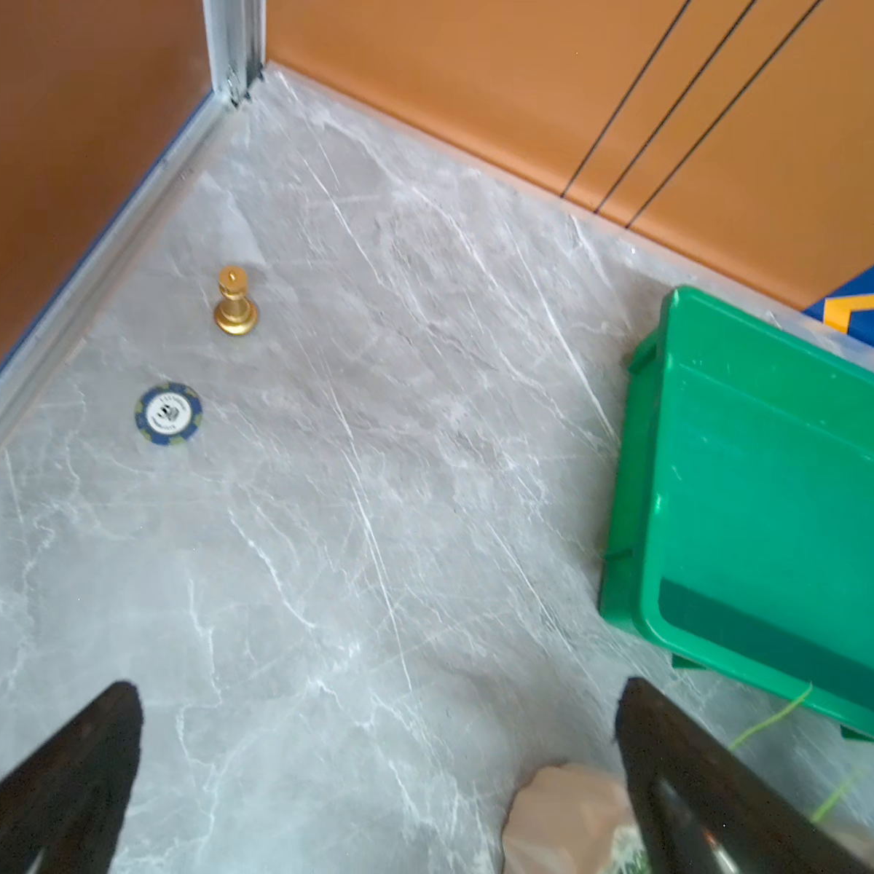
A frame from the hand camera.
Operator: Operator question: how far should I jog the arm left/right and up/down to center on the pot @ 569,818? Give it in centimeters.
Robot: Move 9.0 cm to the right and 17.4 cm down to align with the pot @ 569,818.
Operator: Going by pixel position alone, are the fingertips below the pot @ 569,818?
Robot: No.
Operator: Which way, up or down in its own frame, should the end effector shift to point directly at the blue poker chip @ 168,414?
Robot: In the gripper's frame, pointing straight at the blue poker chip @ 168,414 requires the gripper to move down.
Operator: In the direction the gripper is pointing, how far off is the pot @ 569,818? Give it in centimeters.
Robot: Something like 6.9 cm.
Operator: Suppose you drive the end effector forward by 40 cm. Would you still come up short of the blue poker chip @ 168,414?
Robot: no
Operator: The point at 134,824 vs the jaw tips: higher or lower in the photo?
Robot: The point at 134,824 is lower in the photo.
